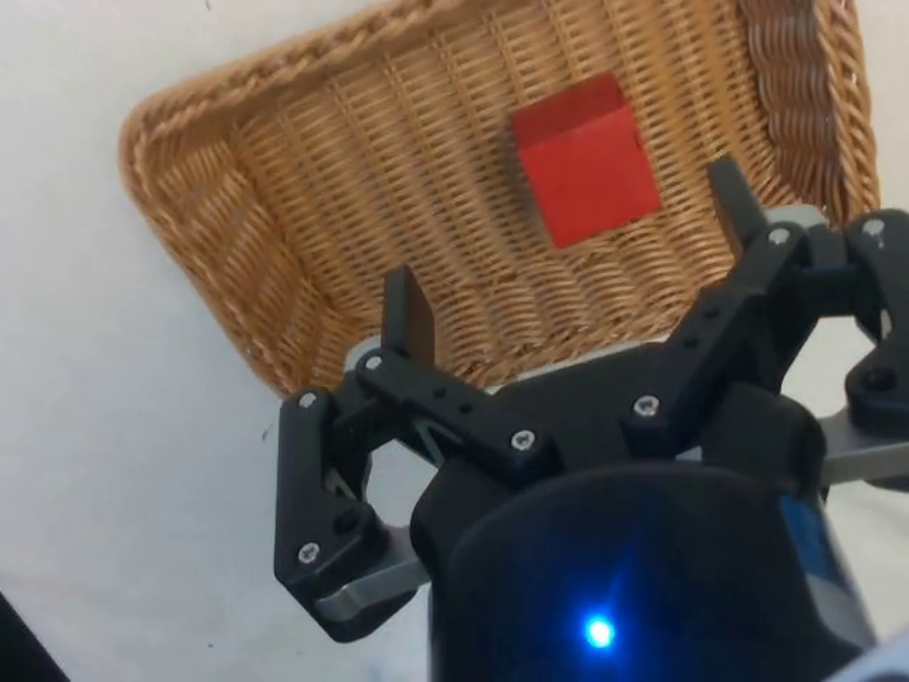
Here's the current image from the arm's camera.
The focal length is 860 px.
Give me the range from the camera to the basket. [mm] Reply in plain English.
405 millimetres from the camera.
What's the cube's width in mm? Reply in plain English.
About 48 millimetres, judging by the image.
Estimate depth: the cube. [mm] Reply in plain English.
The camera is 357 millimetres from the cube.
